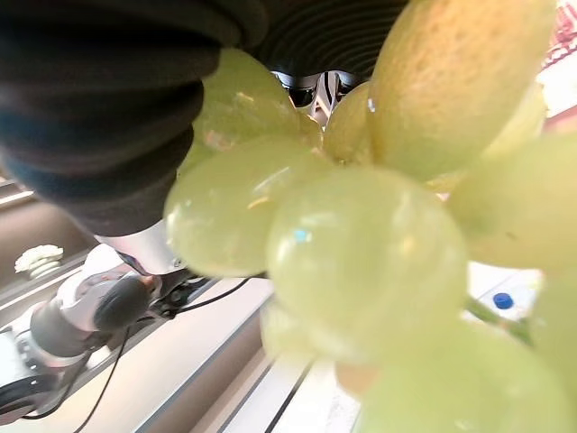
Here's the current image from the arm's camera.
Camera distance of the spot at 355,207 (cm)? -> Depth: 5.2 cm.
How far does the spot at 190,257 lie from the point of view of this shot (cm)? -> 6.8 cm.
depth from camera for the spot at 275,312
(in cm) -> 6.9 cm from the camera.
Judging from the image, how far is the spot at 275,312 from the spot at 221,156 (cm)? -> Approximately 3.9 cm.
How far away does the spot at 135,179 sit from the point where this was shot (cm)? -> The depth is 6.1 cm.
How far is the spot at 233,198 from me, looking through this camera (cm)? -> 6.0 cm.
